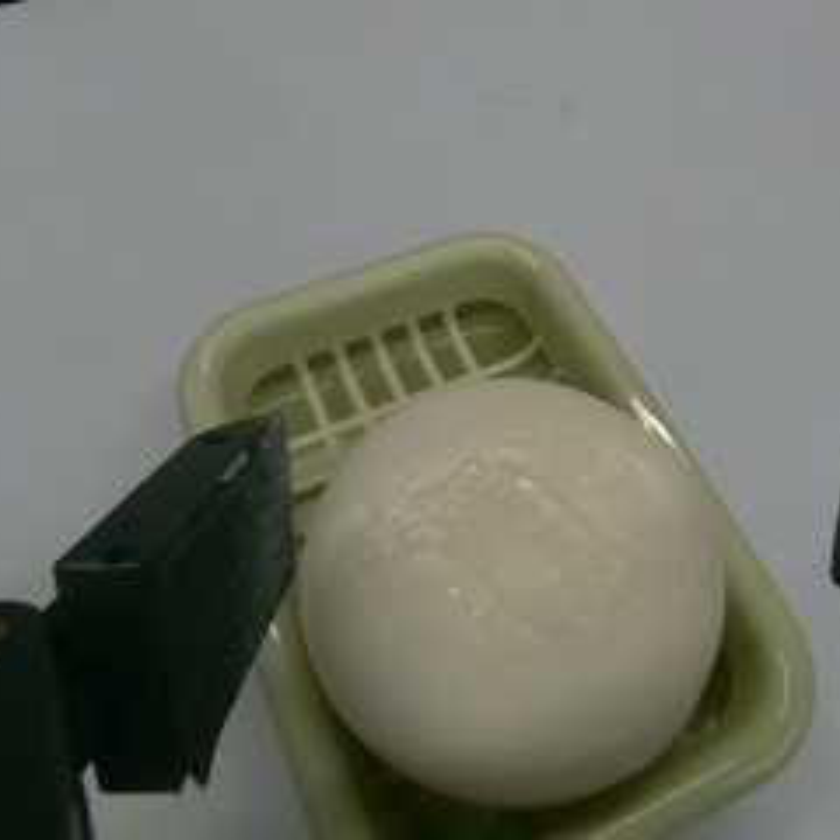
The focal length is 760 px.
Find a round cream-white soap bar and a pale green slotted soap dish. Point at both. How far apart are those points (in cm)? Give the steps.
Round cream-white soap bar: at (512, 554), depth ≈ 11.1 cm
Pale green slotted soap dish: at (467, 309), depth ≈ 17.2 cm
Gap across the image ≈ 4.5 cm
Depth gap = 17.2 - 11.1 = 6.1 cm
Total distance = √(gap across the image² + depth gap²) = √(4.5² + 6.1²) = 7.6 cm
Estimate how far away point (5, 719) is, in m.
0.054
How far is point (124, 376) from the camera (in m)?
0.184
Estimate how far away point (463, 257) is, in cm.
16.4
